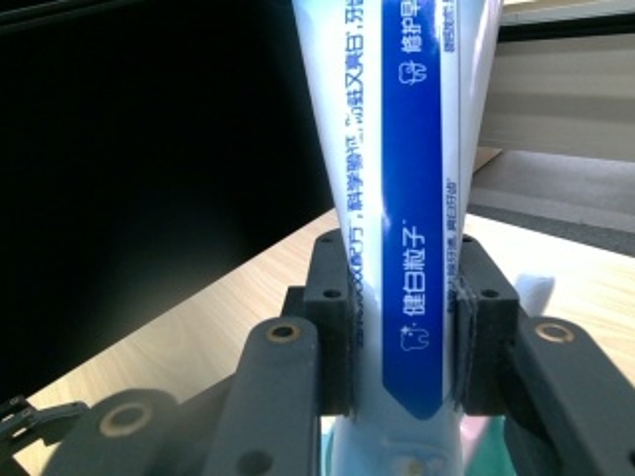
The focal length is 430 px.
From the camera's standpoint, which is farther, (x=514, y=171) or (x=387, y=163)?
(x=514, y=171)

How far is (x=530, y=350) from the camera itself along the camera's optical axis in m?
0.07

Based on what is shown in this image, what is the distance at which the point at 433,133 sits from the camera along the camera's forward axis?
0.247ft

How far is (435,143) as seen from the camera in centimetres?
7.6

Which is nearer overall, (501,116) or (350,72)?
(350,72)

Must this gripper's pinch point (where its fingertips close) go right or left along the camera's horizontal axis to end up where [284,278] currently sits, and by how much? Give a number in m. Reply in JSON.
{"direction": "left", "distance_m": 0.056}

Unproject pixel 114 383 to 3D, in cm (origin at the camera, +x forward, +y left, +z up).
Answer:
(44.9, 20.2, -14.6)

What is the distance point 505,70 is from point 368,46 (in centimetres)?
150.4

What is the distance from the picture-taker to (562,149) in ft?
4.42

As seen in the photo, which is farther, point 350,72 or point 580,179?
point 580,179

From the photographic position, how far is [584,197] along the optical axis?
1477 millimetres

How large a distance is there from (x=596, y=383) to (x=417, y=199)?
40mm

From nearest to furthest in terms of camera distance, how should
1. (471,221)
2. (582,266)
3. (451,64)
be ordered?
(451,64) → (582,266) → (471,221)

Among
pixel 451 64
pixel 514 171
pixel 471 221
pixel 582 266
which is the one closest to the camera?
pixel 451 64

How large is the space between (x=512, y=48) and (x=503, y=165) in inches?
26.52

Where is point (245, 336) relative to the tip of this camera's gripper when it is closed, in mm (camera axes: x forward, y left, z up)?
(334, 91, -93)

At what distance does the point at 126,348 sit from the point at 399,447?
47.5 centimetres

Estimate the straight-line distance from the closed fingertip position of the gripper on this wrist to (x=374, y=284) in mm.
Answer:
31

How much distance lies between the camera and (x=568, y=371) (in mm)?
59

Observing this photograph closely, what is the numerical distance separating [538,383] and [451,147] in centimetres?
4.2

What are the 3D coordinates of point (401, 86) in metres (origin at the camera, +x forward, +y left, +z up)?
(0.074, -0.015, 0.027)

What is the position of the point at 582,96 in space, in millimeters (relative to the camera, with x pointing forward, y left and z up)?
(1208, -786, 422)

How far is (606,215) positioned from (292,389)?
1.65 m

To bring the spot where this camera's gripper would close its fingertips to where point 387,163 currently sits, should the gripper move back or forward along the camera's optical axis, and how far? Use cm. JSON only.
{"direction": "back", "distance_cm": 3.4}

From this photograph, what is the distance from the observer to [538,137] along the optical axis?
1388mm

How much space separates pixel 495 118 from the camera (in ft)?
4.86

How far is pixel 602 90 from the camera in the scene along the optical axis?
1.16 metres
